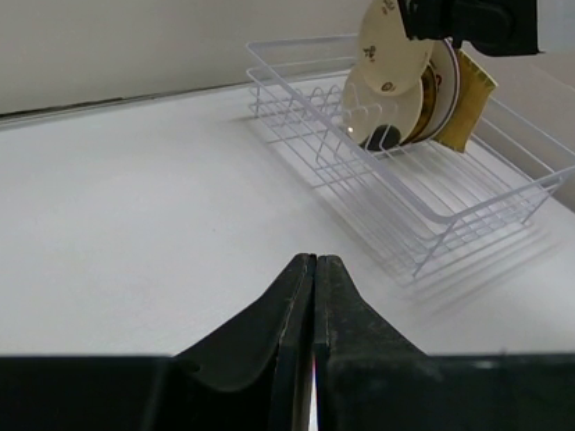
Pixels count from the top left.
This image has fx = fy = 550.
<question>What's the range from the camera to the point at (454, 327)?</question>
<answer>~59.5 cm.</answer>
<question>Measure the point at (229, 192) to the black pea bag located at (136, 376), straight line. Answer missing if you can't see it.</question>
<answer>missing</answer>
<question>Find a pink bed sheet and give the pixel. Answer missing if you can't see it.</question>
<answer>missing</answer>
<question>Which is at less depth: the point at (285, 366) or the point at (407, 59)?</question>
<answer>The point at (285, 366).</answer>
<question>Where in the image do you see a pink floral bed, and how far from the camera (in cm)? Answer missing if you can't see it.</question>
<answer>missing</answer>
